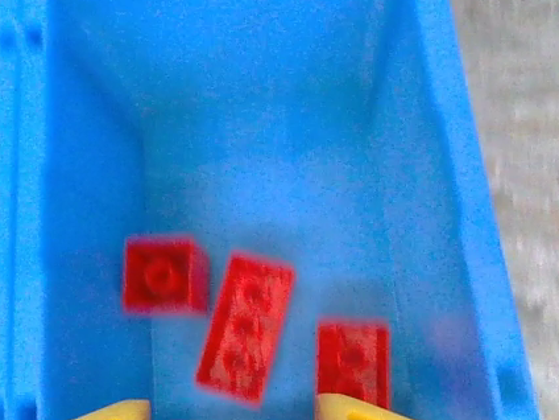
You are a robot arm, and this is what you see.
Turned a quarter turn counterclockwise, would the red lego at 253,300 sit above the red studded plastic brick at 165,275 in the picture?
yes
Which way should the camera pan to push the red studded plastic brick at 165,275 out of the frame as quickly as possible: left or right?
right
